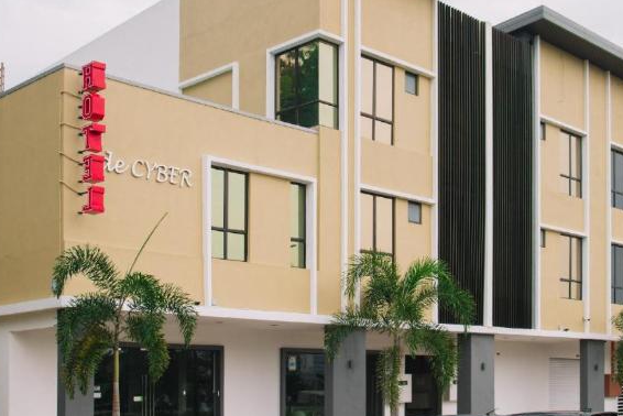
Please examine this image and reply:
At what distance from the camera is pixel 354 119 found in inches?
1057

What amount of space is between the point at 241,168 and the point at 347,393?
5.94 meters

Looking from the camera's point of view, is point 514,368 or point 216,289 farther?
point 514,368

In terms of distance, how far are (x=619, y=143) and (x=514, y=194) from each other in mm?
7498

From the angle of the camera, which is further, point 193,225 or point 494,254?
point 494,254

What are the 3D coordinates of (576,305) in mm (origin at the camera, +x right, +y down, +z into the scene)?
(8385, 3074, 34862)

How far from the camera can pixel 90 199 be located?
68.0ft

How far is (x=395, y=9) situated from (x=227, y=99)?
5049 mm

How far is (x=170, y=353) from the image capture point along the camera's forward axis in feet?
83.7

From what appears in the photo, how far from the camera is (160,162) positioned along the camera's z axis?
22.6 meters

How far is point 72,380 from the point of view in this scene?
19.6 m

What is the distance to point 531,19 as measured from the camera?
107 ft

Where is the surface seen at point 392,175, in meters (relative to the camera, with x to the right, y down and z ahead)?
(2.08, -0.84, 27.95)

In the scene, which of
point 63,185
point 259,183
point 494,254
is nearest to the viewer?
point 63,185

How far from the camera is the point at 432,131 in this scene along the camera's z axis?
2933 centimetres

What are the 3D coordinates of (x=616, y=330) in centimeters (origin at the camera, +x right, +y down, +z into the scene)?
(1008, 404, 3642)

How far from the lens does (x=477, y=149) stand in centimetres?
3077

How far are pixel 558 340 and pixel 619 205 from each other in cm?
547

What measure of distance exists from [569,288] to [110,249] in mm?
18238

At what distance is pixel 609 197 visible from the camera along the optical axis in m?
36.9

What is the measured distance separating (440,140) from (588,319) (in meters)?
9.56

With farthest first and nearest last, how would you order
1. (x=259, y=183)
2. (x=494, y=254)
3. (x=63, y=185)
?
(x=494, y=254) > (x=259, y=183) > (x=63, y=185)
